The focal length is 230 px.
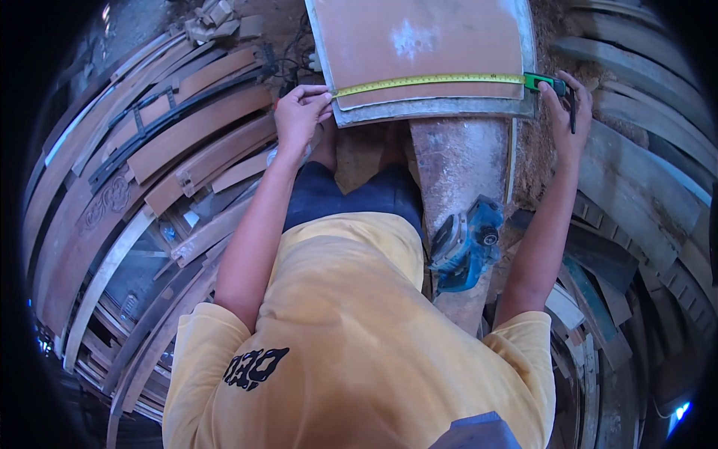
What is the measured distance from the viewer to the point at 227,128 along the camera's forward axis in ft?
2.917

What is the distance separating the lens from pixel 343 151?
1.231m

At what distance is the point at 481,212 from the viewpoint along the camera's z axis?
1.577ft

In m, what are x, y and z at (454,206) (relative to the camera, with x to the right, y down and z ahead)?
(0.187, -0.065, 0.529)

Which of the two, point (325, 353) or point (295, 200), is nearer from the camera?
point (325, 353)

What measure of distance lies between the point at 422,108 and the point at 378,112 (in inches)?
3.24

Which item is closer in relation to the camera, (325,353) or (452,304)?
(325,353)

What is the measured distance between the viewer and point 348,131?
1.160 meters

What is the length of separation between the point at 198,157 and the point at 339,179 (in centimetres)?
82.6

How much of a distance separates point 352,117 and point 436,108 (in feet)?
0.526

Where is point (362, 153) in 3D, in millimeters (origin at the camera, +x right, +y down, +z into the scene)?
(-77, -447, 1226)

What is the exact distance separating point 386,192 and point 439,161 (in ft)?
0.564

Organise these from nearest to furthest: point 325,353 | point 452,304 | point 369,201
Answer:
point 325,353 → point 369,201 → point 452,304

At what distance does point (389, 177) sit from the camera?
2.260 feet

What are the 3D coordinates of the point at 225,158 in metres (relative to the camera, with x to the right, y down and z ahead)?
(-0.746, -0.376, 0.925)

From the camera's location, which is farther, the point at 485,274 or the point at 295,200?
the point at 485,274

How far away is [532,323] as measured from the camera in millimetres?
261

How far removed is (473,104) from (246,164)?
1.136 meters

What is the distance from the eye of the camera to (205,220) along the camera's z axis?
3.354ft

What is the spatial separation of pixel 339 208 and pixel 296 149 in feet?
0.829

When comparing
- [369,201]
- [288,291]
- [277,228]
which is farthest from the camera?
[369,201]

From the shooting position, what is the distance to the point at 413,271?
47.8 centimetres

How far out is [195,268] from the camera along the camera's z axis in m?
1.035
